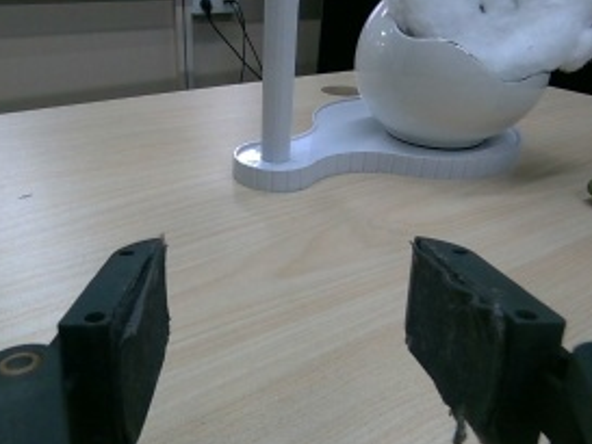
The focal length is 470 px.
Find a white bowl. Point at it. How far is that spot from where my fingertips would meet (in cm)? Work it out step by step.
Where the fingertips would meet: pixel (291, 269), depth ≈ 11.4 cm
White bowl: pixel (432, 85), depth ≈ 30.1 cm
Ahead = object depth − fingertip depth = 30.1 − 11.4 = 18.7 cm
Right of the fingertips ≈ 10.7 cm
Down from the fingertips ≈ -10.6 cm
Total distance = √(ahead² + right² + down²) = √(18.7² + 10.7² + (-10.6)²) = 24.0 cm
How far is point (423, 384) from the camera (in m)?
0.170
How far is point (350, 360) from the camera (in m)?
0.179
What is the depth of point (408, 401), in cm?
16.3
